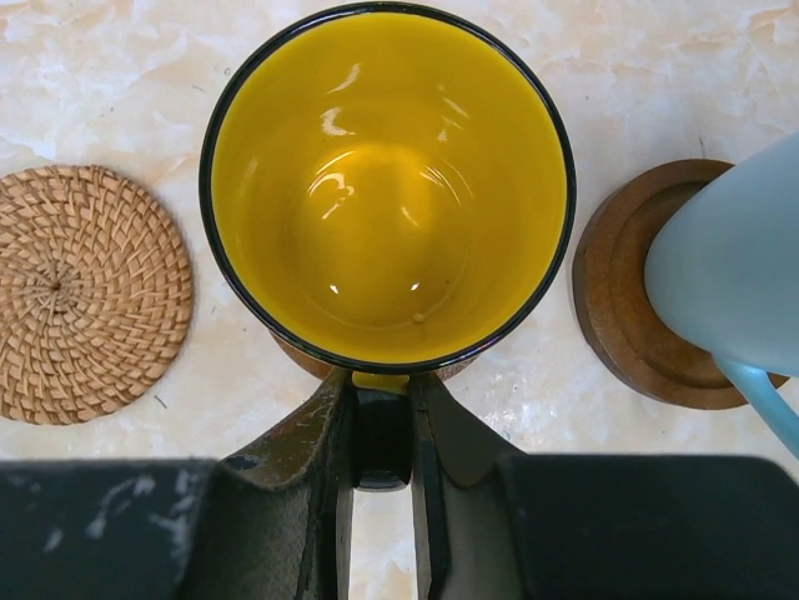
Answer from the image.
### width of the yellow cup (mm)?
88

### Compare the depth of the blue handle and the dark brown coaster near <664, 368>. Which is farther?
dark brown coaster

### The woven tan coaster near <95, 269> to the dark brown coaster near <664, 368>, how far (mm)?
242

